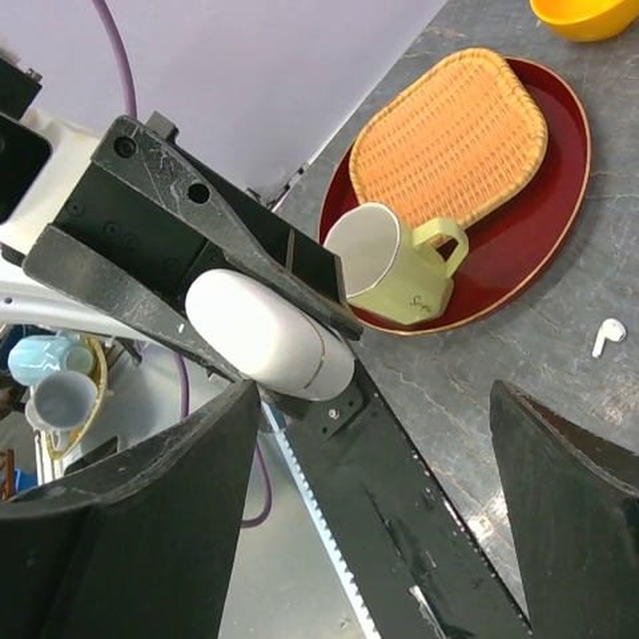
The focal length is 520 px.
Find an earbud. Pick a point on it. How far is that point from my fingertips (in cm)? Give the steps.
Where the fingertips would meet: pixel (374, 393), depth ≈ 14.9 cm
Earbud: pixel (606, 336), depth ≈ 39.3 cm
Ahead = object depth − fingertip depth = 39.3 − 14.9 = 24.4 cm
Right of the fingertips ≈ 17.3 cm
Down from the fingertips ≈ -0.9 cm
Straight-line distance = √(ahead² + right² + down²) = √(24.4² + 17.3² + (-0.9)²) = 29.9 cm
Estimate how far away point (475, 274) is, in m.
0.483
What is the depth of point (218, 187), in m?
0.202
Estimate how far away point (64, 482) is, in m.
0.080
